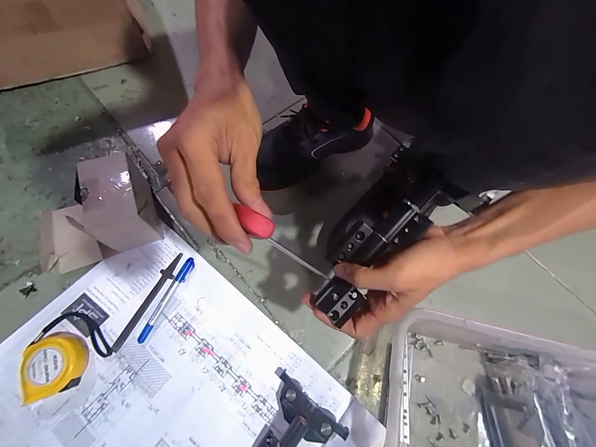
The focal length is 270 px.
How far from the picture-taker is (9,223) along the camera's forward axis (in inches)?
16.42

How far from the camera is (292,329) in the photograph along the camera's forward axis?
401mm

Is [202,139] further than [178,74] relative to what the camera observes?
No

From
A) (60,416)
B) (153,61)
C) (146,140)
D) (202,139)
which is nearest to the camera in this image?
(202,139)

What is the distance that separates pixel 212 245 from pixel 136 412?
0.235m

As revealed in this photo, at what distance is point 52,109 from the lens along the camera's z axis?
19.82 inches

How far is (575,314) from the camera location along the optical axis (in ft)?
1.510

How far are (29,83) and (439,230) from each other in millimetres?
721

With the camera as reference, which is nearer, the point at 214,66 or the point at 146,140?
the point at 214,66

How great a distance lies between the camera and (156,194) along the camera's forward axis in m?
0.457

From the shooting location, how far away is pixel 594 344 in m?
0.418

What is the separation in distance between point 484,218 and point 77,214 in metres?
0.555

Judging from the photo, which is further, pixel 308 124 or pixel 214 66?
pixel 308 124

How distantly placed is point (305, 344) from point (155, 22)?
0.733 meters

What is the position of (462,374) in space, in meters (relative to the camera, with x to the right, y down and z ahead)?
(0.242, 0.222, 0.393)

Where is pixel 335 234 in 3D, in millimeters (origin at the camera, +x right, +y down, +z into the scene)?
(59, 17, 415)

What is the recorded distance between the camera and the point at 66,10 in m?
0.450

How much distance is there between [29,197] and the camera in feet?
1.433

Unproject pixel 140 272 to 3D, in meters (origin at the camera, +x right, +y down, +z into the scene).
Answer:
(-0.239, 0.074, 0.405)

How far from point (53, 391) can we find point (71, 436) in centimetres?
6.0

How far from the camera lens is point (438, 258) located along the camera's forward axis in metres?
0.228

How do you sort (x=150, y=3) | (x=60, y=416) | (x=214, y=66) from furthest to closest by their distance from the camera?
(x=150, y=3), (x=60, y=416), (x=214, y=66)

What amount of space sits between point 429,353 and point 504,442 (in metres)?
0.131
